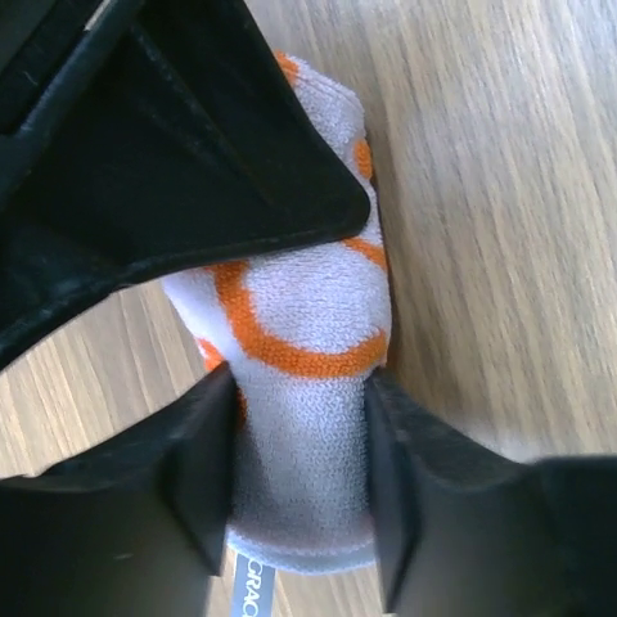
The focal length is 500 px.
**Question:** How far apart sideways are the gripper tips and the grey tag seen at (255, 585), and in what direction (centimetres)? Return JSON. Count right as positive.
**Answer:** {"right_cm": -1.7}

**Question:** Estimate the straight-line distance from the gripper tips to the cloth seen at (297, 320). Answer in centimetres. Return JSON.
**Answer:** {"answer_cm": 3.0}

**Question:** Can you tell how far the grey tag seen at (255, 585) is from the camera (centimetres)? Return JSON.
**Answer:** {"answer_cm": 16.7}

